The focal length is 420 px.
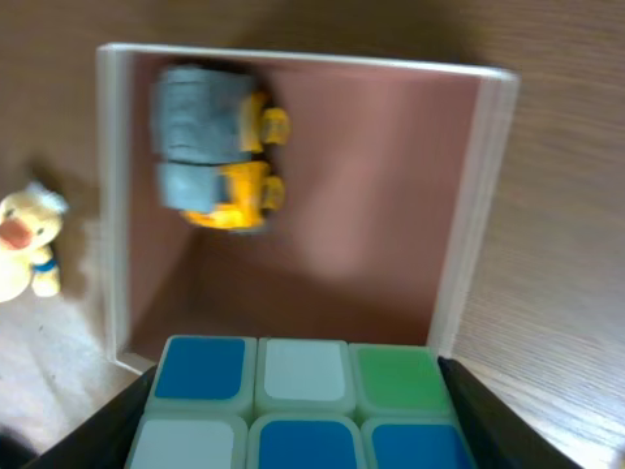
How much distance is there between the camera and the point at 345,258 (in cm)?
28.9

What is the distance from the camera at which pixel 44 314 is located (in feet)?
1.426

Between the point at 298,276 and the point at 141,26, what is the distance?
0.730ft

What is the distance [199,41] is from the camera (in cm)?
29.5

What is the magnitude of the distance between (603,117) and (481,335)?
0.453ft

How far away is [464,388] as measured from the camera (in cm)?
7.9

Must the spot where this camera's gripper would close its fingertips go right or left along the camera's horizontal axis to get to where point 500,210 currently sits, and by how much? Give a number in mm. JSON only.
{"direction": "right", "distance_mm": 113}

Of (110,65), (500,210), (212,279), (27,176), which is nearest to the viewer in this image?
(110,65)

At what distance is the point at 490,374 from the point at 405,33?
214mm

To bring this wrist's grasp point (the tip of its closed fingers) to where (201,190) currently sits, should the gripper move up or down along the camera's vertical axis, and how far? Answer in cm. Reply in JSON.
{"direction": "up", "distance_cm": 6.0}

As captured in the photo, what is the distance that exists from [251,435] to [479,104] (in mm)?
226

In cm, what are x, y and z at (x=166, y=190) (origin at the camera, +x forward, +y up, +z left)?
(24.8, 2.6, 8.8)

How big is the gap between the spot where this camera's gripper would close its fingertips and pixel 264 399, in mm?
22

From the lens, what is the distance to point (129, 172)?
23.9 cm

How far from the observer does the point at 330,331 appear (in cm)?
30.7

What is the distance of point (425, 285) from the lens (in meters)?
0.274

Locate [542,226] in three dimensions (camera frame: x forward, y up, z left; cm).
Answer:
(24.2, 0.5, -12.8)

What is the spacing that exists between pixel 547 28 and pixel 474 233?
11.4 centimetres

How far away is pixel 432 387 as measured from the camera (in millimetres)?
82

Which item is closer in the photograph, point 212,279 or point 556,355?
point 556,355

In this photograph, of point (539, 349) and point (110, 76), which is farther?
point (539, 349)

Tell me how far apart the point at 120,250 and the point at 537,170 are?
0.243m

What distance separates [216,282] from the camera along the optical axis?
33.4cm

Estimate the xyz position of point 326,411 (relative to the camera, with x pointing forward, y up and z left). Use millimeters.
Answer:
(74, -31, -2)

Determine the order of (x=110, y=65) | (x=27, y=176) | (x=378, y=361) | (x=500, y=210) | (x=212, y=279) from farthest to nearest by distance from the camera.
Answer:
(x=27, y=176), (x=212, y=279), (x=500, y=210), (x=110, y=65), (x=378, y=361)

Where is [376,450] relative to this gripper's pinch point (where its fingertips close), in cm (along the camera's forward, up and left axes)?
(-2.6, 0.0, -1.6)
